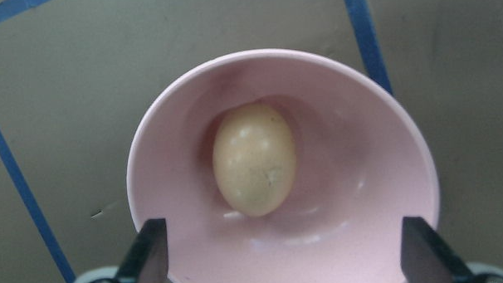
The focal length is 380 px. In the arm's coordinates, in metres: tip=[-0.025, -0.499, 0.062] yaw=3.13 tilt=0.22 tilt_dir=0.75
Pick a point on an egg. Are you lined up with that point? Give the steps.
Egg: pixel (254, 150)
Where the gripper would land: (286, 190)
Gap right in the image ≈ -0.016 m
Gap up in the image ≈ 0.020 m
Image right, in the arm's axes = (cos(yaw), sin(yaw)) = (cos(3.13), sin(3.13)) = (-1.000, 0.012)
Image up, in the arm's axes = (-sin(yaw), cos(yaw)) = (-0.012, -1.000)
Move = gap right × image right + gap up × image up = -0.016 × (-1.000, 0.012) + 0.020 × (-0.012, -1.000) = (0.016, -0.020) m
Target = tip + move = (-0.025, -0.499) + (0.016, -0.020) = (-0.009, -0.519) m
Length of the move = √(0.016² + (-0.020)²) = 0.026 m
Lined up (within 0.02 m)? 0.026 ≥ 0.02, so no
